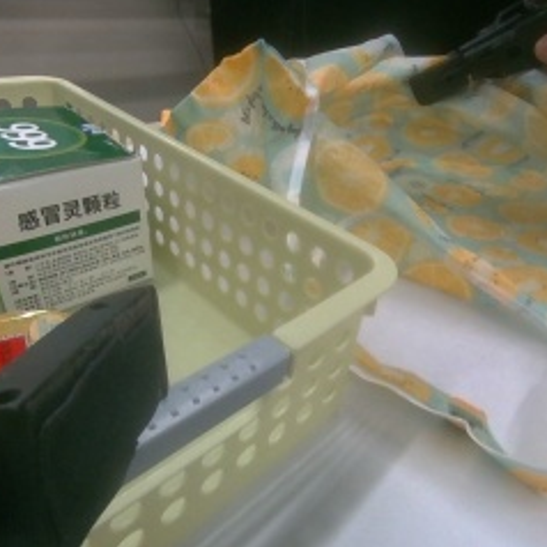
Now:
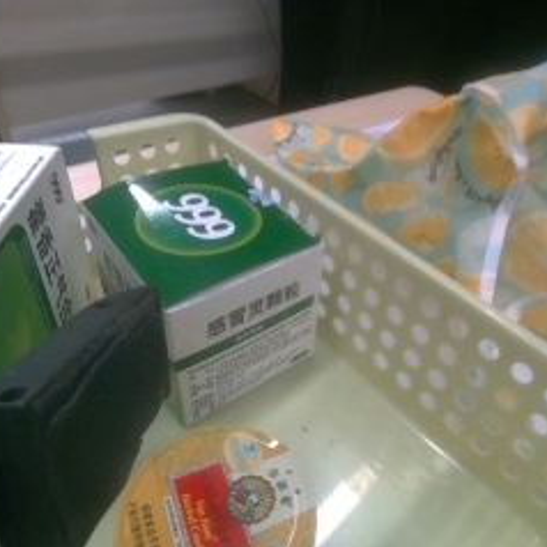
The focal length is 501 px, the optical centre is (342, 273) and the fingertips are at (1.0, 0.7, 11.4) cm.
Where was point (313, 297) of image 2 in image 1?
[139, 213]
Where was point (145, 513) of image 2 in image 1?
out of view
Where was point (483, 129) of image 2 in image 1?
[275, 66]
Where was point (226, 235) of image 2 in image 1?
[45, 148]
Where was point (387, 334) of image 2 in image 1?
[206, 243]
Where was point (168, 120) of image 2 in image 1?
[24, 79]
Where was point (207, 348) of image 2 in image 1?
[22, 242]
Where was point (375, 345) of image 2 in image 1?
[200, 258]
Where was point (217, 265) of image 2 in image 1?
[28, 165]
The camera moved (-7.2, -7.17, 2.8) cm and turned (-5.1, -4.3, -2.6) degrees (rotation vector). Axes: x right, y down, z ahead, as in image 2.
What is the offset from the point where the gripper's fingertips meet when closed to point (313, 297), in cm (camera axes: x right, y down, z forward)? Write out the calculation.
Match in image 1: (139, 213)
Lens distortion: small
Without the rotation = (139, 213) rotated by (5.1, 4.3, 2.6) degrees = (183, 161)
Disparity in y = 161 − 297 = -136 px
Pixels from centre = 161 − 273 = -112 px
Depth = (focal length × move down − pixels from centre × move ahead) / disparity = (501 × (-7.17) − (-112) × 2.8) / (-136) = (-3592.17 − (-313.6)) / (-136) = -3278.57 / (-136) = 24.1 cm
Right of the camera = (x − centre x) × depth / focal length = (313 − 342) × 24.1 / 501 = -1.4 cm
Down from the camera = (y − centre y) × depth / focal length = (297 − 273) × 24.1 / 501 = 1.2 cm
From the fingertips = (right, down, depth) − fingertips = (-1.4, 1.2, 24.1) − (1.0, 0.7, 11.4) = (-2.4, 0.5, 12.7) cm
Would the fingertips close on that exact spot? no
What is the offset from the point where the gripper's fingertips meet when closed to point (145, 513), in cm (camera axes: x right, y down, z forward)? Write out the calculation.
Match in image 1: out of view, so can't triangulate
Depth ≈ 17.4 cm
Right of the camera = (x − centre x) × depth / focal length = (145 − 342) × 17.4 / 501 = -6.8 cm
Down from the camera = (y − centre y) × depth / focal length = (513 − 273) × 17.4 / 501 = 8.3 cm
From the fingertips = (right, down, depth) − fingertips = (-6.8, 8.3, 17.4) − (1.0, 0.7, 11.4) = (-7.8, 7.6, 6.0) cm
Would the fingertips close on that exact spot? no
